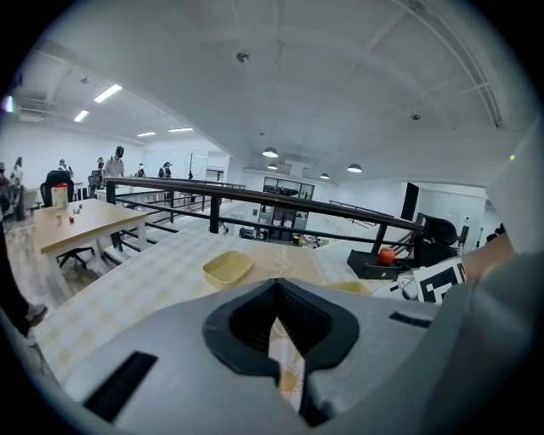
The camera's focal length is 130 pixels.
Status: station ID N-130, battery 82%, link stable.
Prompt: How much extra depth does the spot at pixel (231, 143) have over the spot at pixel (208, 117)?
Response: 1.57 meters

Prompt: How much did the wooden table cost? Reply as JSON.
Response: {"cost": null, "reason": "The price can't be told from the photo."}

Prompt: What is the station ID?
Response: N-130

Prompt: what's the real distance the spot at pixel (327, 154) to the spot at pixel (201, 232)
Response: 5.85 meters

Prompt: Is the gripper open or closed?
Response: It looks open.

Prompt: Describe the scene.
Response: A fisheye view looks over a gray gripper at a table with a pale checked surface, holding a yellow tray and a dark box with a red, round object by it. Behind it is a dark railing in a large white room with ceiling lights. On the left are a wooden table, office chairs and several people in the background.

